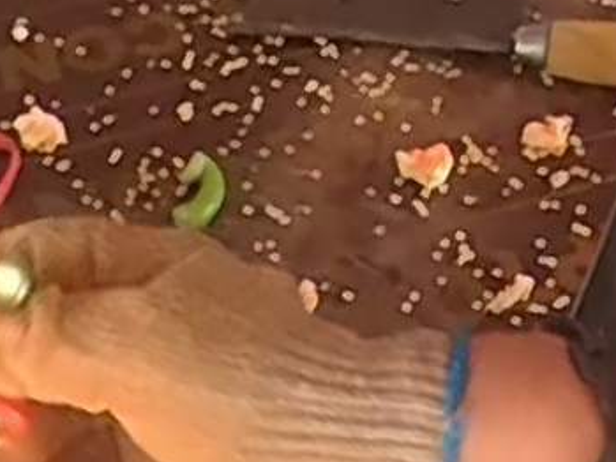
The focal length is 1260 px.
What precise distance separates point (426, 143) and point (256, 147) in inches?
3.16

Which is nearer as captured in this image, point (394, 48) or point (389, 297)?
point (389, 297)

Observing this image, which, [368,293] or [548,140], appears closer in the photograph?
[368,293]

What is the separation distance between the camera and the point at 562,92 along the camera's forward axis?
24.36 inches

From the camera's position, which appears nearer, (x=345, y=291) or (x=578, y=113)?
(x=345, y=291)

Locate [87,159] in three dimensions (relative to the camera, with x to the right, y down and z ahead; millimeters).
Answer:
(-103, -34, 594)

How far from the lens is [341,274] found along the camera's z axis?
0.549 meters

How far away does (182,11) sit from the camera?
2.123 ft

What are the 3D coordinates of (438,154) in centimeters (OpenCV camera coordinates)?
(6.1, -3.6, 58.2)

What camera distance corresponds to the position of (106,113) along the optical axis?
23.95 inches

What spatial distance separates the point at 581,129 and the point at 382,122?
0.096m

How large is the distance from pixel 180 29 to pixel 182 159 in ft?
0.276

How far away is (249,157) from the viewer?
1.958 feet

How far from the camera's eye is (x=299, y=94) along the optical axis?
0.616 metres

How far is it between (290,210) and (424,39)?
123mm

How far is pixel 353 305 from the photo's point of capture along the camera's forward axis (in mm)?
537

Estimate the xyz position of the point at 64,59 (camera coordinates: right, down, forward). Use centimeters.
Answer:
(-12.1, -8.6, 63.0)

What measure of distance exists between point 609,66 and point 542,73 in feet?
0.112

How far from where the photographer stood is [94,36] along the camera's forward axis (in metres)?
0.641

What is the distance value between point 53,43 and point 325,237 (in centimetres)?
18.2

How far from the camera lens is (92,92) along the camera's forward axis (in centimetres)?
61.9
